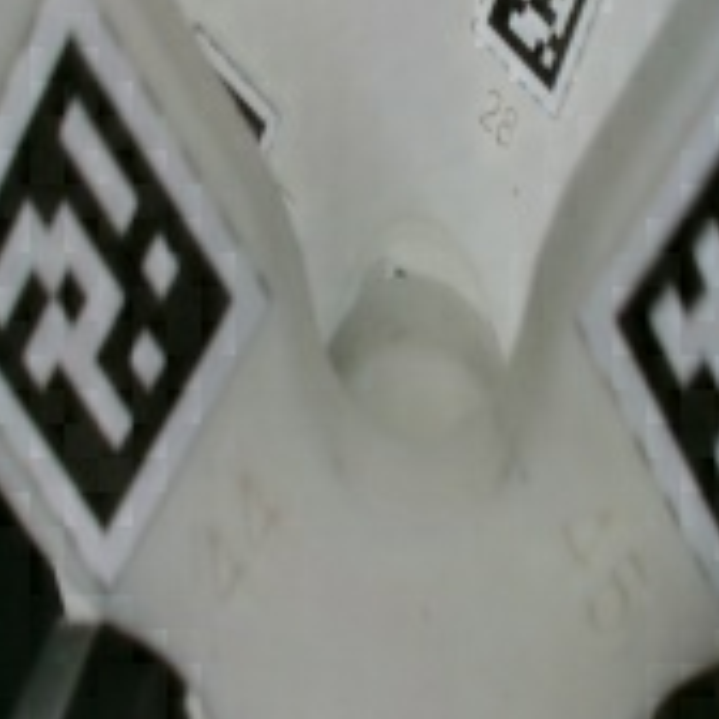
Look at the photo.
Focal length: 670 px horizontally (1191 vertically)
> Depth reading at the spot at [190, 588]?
Maybe 7.0 centimeters.
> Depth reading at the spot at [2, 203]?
Maybe 6.1 centimeters.
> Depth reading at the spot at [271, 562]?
Maybe 6.9 centimeters.
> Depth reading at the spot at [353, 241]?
Maybe 18.3 centimeters.
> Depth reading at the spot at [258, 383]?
Maybe 6.5 centimeters.
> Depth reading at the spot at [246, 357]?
Maybe 6.4 centimeters.
